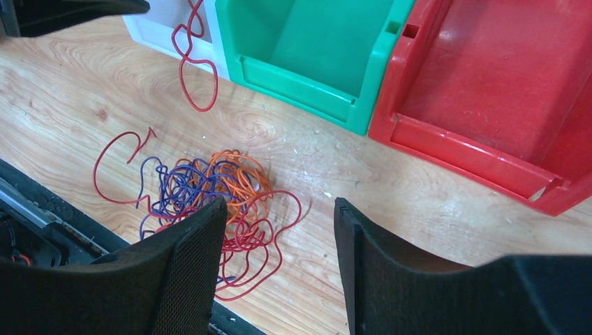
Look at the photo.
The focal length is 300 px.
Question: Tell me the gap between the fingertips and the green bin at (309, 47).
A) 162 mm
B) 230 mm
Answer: A

